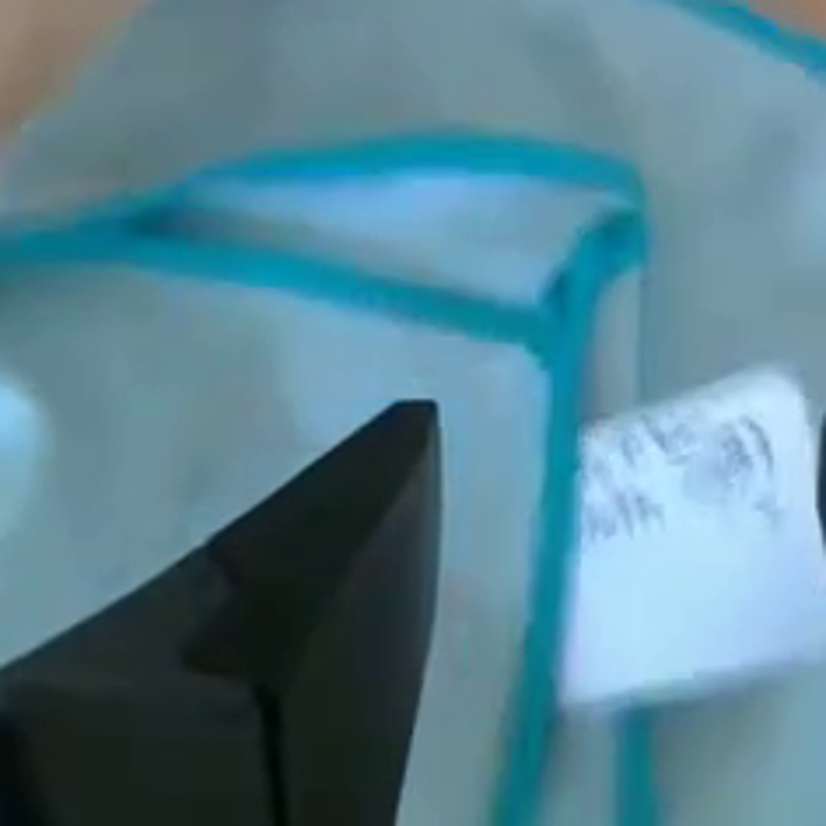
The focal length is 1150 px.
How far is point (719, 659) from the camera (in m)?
0.163
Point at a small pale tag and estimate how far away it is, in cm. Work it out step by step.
Pixel: (701, 568)
Edge pixels: (668, 404), (704, 692)
Apparent size = √((704 − 668)² + (692 − 404)²) = 290 px
Physical size ≈ 4.4 cm
Depth = focal length × physical size / apparent size = 1150 × 4.4 / 290 = 17.4 cm
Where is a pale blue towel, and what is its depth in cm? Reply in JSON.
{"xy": [449, 166], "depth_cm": 20.1}
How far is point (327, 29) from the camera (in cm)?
22.4
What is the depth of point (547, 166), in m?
0.201
